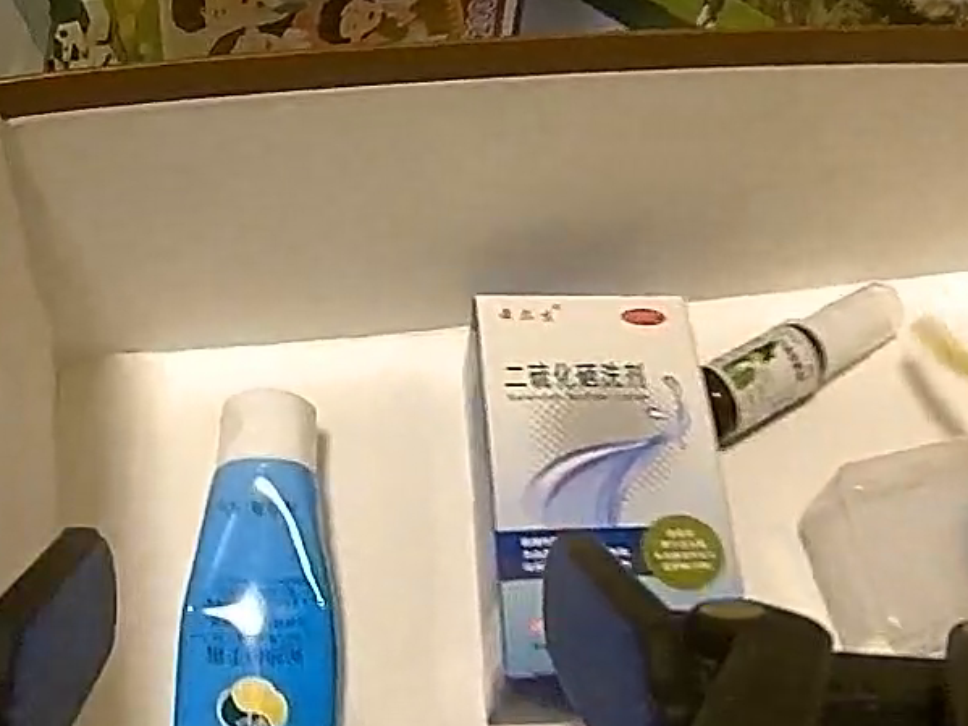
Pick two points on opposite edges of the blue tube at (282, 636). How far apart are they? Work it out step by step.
Actual size ≈ 4.1 cm
Edges: (180, 636), (338, 636)
Size in the image = 338 - 180 = 158 px
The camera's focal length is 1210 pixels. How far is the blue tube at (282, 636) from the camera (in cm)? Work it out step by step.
Distance from the camera = focal length · actual size / size in the image = 1210 · 4.1 / 158 = 31.4 cm
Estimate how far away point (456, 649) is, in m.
0.32
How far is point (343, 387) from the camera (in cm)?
37.4
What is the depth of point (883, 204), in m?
0.37
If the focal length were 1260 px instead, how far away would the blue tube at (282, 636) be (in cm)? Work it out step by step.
Distance from the camera = focal length · actual size / size in the image = 1260 · 4.1 / 158 = 32.7 cm
